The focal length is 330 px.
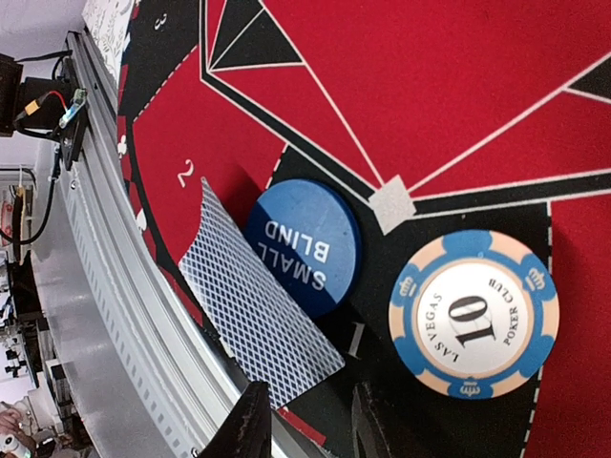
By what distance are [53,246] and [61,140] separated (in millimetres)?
167

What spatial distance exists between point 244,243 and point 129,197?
130 mm

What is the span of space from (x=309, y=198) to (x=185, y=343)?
0.119 m

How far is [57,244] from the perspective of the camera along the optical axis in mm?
354

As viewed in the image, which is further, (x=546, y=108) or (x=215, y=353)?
(x=215, y=353)

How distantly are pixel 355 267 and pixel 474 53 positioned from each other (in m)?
0.073

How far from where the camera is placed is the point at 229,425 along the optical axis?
0.067m

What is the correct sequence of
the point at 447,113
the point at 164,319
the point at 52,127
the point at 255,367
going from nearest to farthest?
1. the point at 447,113
2. the point at 255,367
3. the point at 164,319
4. the point at 52,127

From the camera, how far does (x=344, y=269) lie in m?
0.099

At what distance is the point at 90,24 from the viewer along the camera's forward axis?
0.961 feet

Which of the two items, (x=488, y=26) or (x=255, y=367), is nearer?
(x=488, y=26)

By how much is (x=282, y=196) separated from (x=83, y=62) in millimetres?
404

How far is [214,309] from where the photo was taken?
139mm

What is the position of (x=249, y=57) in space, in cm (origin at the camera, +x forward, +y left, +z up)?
(12.4, 2.4, 7.2)

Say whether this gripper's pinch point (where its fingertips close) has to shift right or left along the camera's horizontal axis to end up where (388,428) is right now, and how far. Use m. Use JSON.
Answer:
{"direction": "right", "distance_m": 0.017}

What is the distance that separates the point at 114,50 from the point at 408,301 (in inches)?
12.07

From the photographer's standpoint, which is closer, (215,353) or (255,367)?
(255,367)

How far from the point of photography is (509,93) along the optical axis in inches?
2.78

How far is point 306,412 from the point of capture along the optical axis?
11.6cm

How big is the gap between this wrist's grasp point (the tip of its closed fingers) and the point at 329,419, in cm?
2.8

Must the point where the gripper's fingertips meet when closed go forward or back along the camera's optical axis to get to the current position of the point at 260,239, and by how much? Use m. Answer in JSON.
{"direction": "forward", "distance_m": 0.026}

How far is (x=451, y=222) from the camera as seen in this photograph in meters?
0.083

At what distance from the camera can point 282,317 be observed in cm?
11.1

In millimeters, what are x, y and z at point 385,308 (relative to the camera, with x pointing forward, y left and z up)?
(96, -24, -25)

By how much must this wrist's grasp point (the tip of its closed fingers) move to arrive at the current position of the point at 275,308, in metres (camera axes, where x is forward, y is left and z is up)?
(0.019, 0.013, 0.023)

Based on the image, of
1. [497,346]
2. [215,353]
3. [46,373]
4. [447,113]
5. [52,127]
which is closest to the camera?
[497,346]

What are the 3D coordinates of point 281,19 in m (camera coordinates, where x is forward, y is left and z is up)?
(0.113, 0.010, 0.084)
